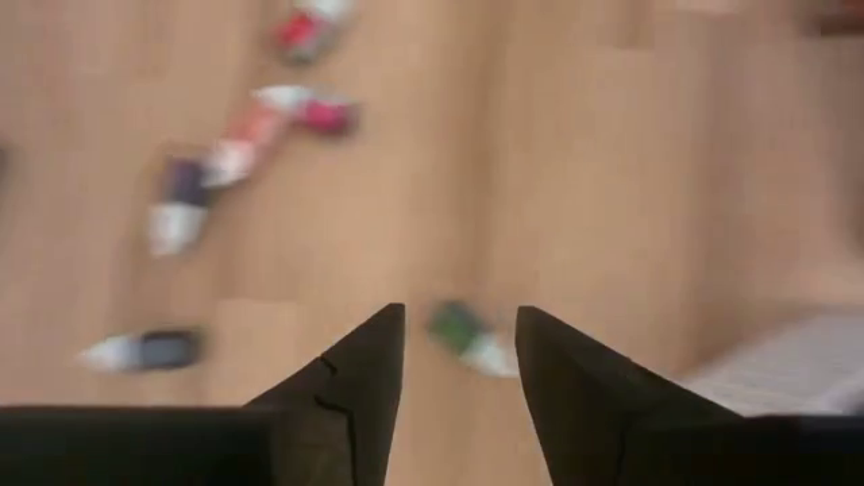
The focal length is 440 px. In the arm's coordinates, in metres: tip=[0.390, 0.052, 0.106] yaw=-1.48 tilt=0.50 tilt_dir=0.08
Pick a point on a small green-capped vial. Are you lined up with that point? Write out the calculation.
Small green-capped vial: pixel (470, 336)
Spot straight below the gripper: (448, 314)
Offset right in the image ≈ 0.011 m
Offset up in the image ≈ -0.011 m
Image right, in the arm's axes = (cos(yaw), sin(yaw)) = (cos(-1.48), sin(-1.48)) = (0.091, -0.996)
Image up, in the arm's axes = (-sin(yaw), cos(yaw)) = (0.996, 0.091)
Move = offset right × image right + offset up × image up = 0.011 × (0.091, -0.996) + (-0.011) × (0.996, 0.091) = (-0.010, -0.012) m
Target = tip + move = (0.390, 0.052) + (-0.010, -0.012) = (0.380, 0.040) m
Length of the move = √((-0.010)² + (-0.012)²) = 0.016 m
Lined up (within 0.02 m)? 0.016 < 0.02, so yes
